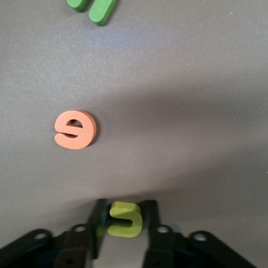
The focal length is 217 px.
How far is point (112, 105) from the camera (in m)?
0.143
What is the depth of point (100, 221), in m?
0.142
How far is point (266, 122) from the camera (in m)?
0.145
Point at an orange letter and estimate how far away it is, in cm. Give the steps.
Pixel: (75, 130)
Endpoints: (55, 129), (96, 129)
Apparent span = 96 - 55 = 41 px
Actual span ≈ 2.6 cm
Depth = focal length · actual span / apparent span = 217 · 2.6 / 41 = 13.8 cm
